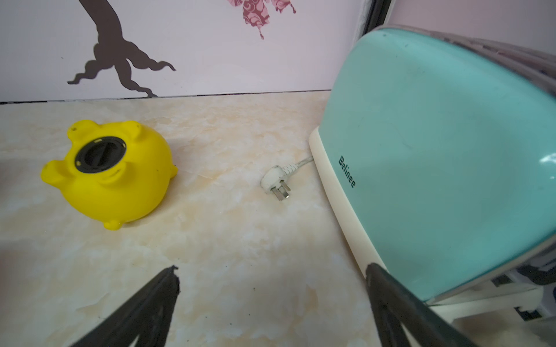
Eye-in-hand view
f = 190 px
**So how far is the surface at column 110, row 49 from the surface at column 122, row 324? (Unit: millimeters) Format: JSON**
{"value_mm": 587}

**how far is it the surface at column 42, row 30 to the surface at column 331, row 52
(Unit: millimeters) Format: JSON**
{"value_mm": 664}

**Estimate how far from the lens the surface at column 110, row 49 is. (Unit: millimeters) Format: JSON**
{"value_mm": 450}

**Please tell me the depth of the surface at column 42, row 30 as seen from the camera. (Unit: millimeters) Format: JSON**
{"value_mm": 414}

